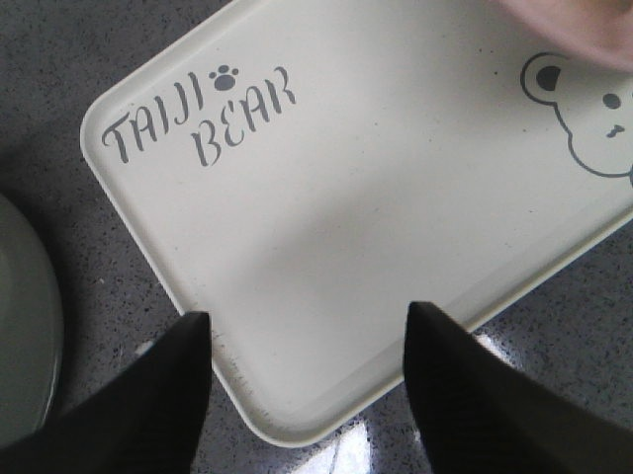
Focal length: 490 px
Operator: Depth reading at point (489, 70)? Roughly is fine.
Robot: About 309 millimeters from the camera.
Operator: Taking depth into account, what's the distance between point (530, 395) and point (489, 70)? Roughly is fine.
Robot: Around 272 millimeters, point to point.
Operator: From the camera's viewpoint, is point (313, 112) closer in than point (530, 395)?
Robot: no
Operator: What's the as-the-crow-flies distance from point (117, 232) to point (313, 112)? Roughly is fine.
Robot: Close to 155 millimeters.
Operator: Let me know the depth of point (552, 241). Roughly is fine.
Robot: Depth: 284 millimeters.
